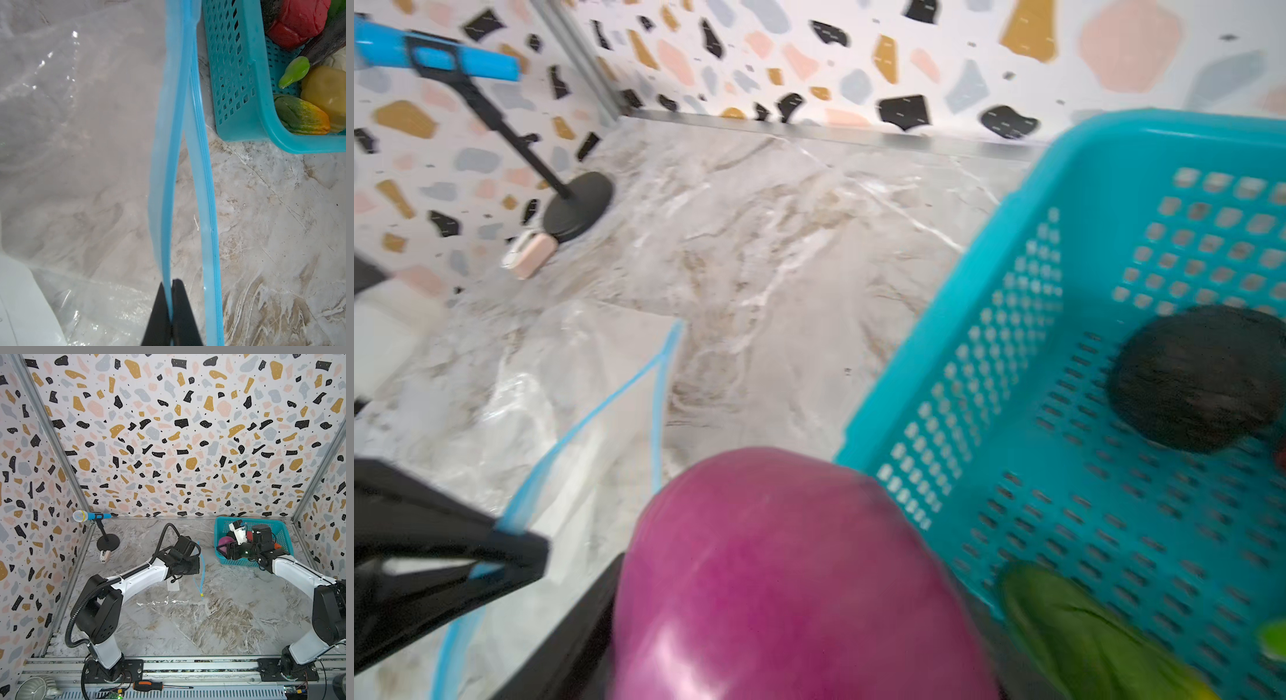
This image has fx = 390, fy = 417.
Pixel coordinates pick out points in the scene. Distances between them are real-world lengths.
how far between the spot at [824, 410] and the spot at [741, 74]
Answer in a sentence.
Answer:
The vector from the spot at [824, 410] to the spot at [741, 74] has a length of 424 mm.
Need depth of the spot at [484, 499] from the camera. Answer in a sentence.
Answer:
Looking through the camera, the spot at [484, 499] is about 337 mm away.
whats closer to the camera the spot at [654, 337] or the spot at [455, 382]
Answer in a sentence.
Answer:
Between the spot at [654, 337] and the spot at [455, 382], the one more in the foreground is the spot at [654, 337].
